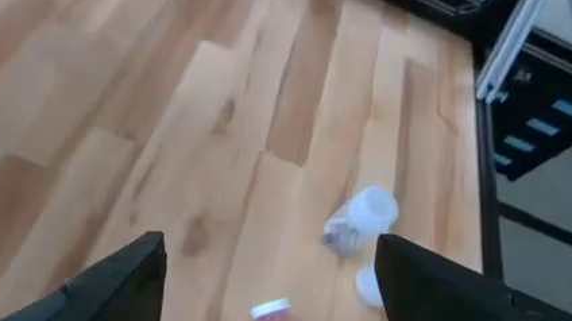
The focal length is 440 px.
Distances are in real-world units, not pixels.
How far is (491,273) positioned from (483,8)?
0.342 meters

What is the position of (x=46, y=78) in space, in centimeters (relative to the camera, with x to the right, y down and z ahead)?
(-19.8, -6.8, 34.4)

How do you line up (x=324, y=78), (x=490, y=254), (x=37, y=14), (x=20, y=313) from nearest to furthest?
(x=20, y=313) → (x=37, y=14) → (x=490, y=254) → (x=324, y=78)

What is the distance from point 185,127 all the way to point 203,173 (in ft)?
0.151

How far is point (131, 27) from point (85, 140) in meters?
0.136

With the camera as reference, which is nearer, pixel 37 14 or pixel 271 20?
pixel 37 14

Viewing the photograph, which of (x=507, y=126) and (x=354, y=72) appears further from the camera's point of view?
(x=507, y=126)

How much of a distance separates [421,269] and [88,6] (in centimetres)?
41.5

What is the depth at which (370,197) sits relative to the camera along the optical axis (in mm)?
322

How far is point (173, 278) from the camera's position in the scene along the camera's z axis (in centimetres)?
29.9

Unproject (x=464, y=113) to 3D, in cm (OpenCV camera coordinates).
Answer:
(20.1, -5.2, 52.1)

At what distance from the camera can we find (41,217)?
0.936ft

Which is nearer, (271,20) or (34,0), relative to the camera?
(34,0)

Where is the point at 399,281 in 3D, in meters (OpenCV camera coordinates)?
(0.024, 0.026, 0.096)

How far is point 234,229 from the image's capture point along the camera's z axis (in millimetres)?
336

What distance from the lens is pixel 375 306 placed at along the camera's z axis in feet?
1.140

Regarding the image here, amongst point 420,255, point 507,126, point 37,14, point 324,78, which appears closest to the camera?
point 420,255

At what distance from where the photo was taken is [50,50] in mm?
360

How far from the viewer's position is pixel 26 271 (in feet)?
0.867

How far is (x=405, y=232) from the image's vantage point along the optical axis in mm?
397

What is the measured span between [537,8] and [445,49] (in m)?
0.102

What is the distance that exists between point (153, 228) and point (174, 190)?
0.119 feet

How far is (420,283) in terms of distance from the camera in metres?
0.088
